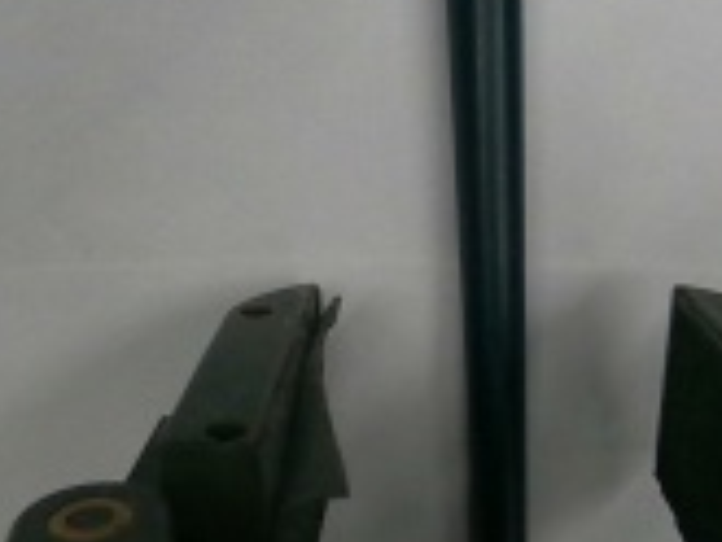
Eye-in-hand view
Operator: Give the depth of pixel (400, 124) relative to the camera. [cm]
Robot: 10.6
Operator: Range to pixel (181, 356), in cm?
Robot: 10.6
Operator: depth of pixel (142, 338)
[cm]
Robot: 10.5
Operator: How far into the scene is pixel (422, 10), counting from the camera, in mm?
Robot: 106
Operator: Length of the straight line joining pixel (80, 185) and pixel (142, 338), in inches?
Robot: 0.7
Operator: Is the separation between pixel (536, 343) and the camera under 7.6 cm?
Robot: No.
